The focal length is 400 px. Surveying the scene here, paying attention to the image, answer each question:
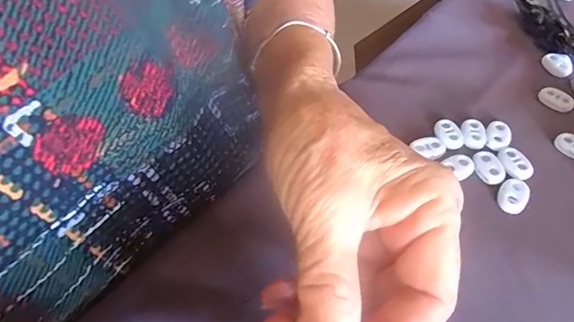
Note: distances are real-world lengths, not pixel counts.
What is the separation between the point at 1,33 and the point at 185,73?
0.250ft

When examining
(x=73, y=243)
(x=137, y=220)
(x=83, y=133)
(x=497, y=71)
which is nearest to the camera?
(x=83, y=133)

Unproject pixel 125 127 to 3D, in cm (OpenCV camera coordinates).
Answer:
(-6.8, -1.4, 17.9)

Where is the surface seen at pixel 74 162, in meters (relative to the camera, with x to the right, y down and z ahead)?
(-0.085, 0.000, 0.173)

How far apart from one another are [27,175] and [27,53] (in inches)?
1.85

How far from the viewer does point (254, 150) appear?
9.57 inches

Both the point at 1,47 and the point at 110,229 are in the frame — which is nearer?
the point at 1,47

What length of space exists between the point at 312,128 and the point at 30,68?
3.86 inches

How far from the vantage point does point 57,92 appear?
154 millimetres

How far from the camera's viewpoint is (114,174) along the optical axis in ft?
0.62

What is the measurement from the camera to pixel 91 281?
0.20 meters

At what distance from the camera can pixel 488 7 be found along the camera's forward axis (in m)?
0.32

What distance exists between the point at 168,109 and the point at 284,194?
0.253ft

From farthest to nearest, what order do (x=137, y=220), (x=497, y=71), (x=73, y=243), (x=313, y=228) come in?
1. (x=497, y=71)
2. (x=137, y=220)
3. (x=73, y=243)
4. (x=313, y=228)

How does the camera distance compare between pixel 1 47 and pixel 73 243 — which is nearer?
pixel 1 47

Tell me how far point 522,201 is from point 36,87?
22.9 centimetres

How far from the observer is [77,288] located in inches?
7.78

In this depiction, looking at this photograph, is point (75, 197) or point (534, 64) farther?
point (534, 64)

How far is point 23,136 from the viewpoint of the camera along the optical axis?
0.15 m

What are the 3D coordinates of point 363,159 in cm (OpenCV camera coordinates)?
(2.9, -0.1, 14.7)

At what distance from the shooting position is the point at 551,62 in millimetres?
272

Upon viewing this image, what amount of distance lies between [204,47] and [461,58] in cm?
19.7

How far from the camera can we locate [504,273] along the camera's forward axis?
18.9cm
